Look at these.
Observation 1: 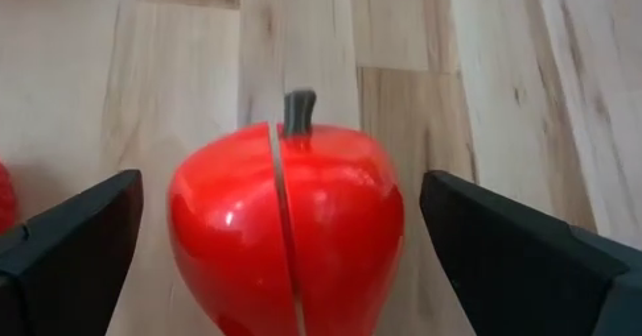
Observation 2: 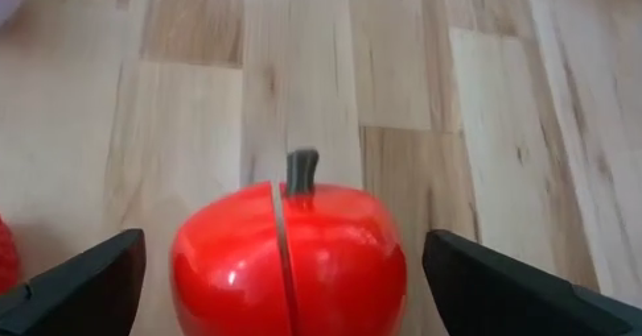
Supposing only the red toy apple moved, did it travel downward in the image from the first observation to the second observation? Yes.
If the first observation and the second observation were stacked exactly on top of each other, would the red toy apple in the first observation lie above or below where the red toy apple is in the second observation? Above.
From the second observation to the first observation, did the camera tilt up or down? Down.
